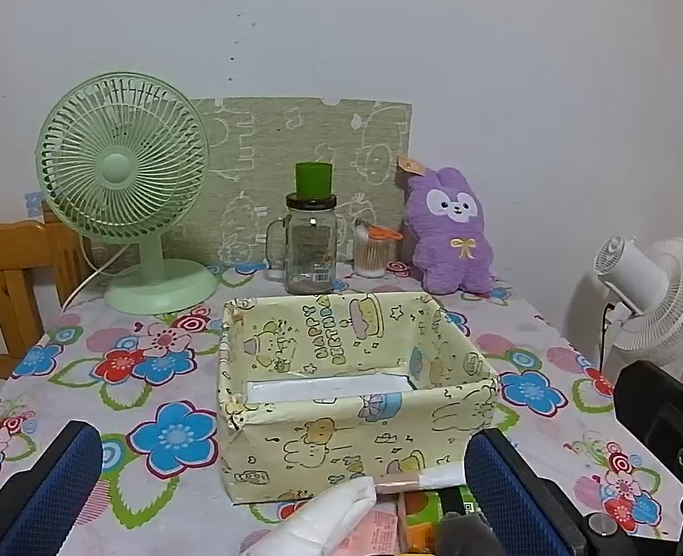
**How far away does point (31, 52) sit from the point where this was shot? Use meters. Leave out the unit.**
0.523

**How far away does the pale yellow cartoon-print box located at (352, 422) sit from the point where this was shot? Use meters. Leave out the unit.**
0.266

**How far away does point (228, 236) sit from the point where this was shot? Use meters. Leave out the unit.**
0.723

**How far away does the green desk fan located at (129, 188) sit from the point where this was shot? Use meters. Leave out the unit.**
0.448

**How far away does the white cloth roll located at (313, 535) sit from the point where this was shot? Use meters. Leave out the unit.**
0.203

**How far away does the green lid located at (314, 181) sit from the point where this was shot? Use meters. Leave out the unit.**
0.585

